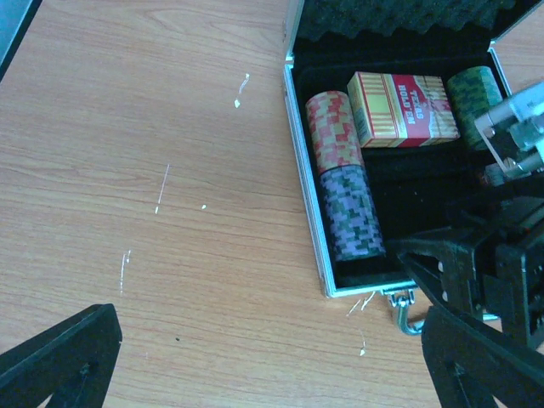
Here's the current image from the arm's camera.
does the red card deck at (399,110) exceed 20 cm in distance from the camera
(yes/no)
Yes
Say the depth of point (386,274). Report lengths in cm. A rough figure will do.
Relative to the camera, point (386,274) sits at a depth of 26 cm.
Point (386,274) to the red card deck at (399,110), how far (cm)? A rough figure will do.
Measured point to point, point (386,274) and the red card deck at (399,110) are 14 cm apart.
